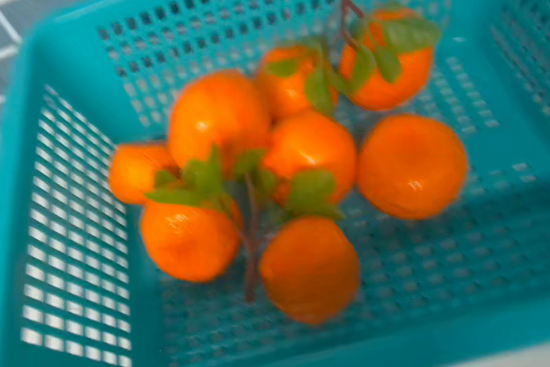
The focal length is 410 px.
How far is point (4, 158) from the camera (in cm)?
23.8
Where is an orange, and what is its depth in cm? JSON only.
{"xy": [410, 173], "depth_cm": 24.2}
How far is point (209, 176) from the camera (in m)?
0.24
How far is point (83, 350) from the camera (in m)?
0.24
